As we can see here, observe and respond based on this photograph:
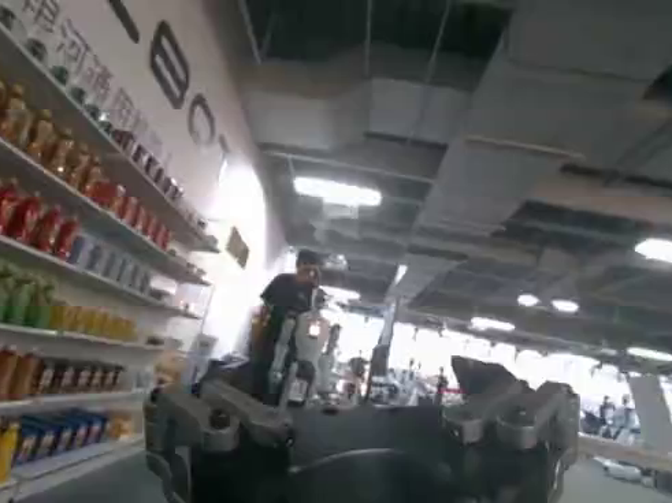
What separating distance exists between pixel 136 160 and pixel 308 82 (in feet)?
8.225

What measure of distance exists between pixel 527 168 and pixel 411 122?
1334 mm

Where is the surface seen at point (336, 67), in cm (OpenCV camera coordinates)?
(0.1, -186.7, 463.4)

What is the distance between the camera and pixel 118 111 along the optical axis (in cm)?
282.1

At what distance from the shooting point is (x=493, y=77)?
11.785 ft

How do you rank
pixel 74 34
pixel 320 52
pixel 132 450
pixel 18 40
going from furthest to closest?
1. pixel 320 52
2. pixel 132 450
3. pixel 74 34
4. pixel 18 40

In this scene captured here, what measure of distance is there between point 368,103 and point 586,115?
2.045m

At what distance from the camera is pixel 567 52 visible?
3.178m

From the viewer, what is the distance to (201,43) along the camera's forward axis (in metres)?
3.780

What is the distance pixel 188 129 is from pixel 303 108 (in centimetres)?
140.5

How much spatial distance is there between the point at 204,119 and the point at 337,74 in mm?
1429

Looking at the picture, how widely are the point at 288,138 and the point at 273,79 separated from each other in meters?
0.912

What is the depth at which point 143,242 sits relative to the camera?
2.812 metres

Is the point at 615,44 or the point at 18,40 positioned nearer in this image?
the point at 18,40

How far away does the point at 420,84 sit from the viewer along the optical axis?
14.458 ft

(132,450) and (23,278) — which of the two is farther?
(132,450)

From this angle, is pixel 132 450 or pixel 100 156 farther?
pixel 132 450

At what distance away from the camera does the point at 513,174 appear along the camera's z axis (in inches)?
190.22

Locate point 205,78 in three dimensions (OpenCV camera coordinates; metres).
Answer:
(-1.142, -1.519, 3.994)

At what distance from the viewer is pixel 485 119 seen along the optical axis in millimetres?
4132

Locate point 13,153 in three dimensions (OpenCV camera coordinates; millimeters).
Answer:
(-1180, -357, 1641)

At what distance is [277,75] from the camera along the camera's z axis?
4.706 meters

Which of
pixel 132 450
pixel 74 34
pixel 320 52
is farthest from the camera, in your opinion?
pixel 320 52
